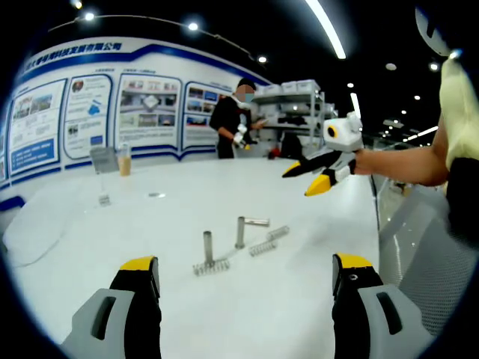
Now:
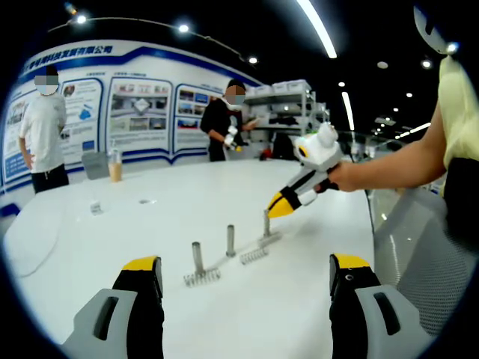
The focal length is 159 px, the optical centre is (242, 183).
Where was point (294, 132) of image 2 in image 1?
[303, 132]
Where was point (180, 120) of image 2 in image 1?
[189, 117]
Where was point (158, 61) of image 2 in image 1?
[167, 59]
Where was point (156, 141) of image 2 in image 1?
[164, 138]
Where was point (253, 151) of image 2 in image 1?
[261, 150]
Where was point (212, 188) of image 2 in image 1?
[221, 184]
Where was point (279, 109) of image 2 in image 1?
[288, 109]
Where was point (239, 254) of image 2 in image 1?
[248, 246]
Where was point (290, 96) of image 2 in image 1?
[298, 96]
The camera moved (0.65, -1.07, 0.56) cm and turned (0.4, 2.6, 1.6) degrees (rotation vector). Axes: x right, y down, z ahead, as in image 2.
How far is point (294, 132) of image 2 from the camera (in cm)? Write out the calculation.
Match in image 1: (303, 132)
Lens distortion: too large to triangulate
Estimated depth ≈ 250.7 cm
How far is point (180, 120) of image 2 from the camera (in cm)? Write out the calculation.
Match in image 1: (189, 117)
Lens distortion: too large to triangulate
Estimated depth ≈ 218.1 cm
